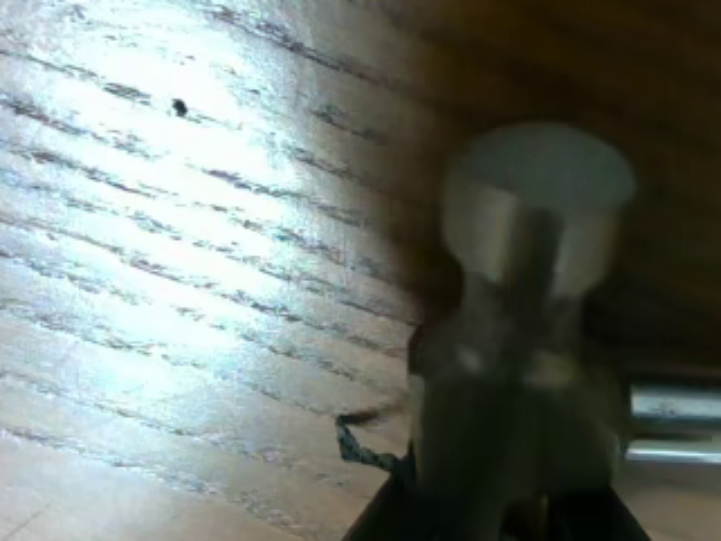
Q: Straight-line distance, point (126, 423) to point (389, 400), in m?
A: 0.034
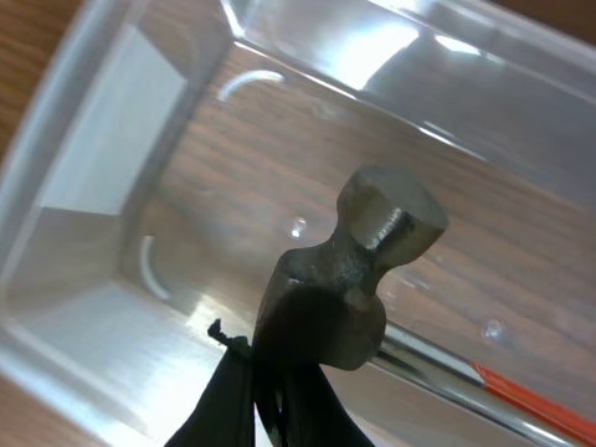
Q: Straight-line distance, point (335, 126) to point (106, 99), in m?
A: 0.120
